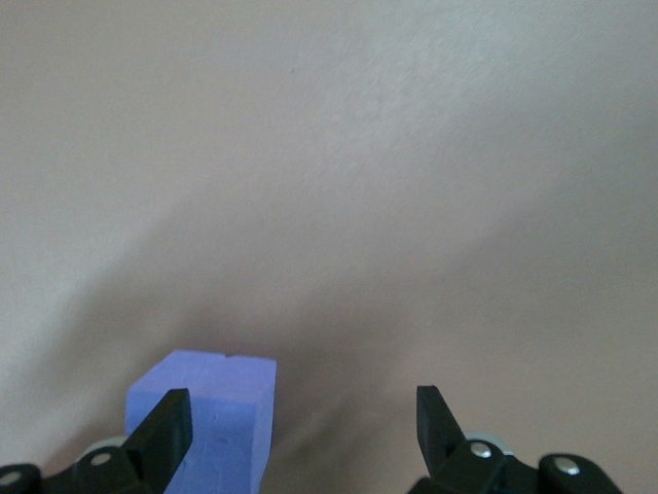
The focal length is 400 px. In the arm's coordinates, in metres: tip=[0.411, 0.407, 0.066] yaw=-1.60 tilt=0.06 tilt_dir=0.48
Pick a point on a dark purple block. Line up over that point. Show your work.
Dark purple block: pixel (207, 413)
Going straight down, the gripper lands at: (315, 342)
Offset right in the picture ≈ -0.045 m
Offset up in the picture ≈ -0.014 m
Picture right, in the arm's axes = (cos(yaw), sin(yaw)) = (cos(-1.60), sin(-1.60)) = (-0.029, -1.000)
Picture up, in the arm's axes = (-sin(yaw), cos(yaw)) = (1.000, -0.029)
Move = offset right × picture right + offset up × picture up = -0.045 × (-0.029, -1.000) + (-0.014) × (1.000, -0.029) = (-0.013, 0.045) m
New position = tip + move = (0.411, 0.407) + (-0.013, 0.045) = (0.398, 0.452) m
Distance to move = √((-0.013)² + 0.045²) = 0.047 m
Lined up before the move (within 0.02 m)? 0.047 ≥ 0.02, so no
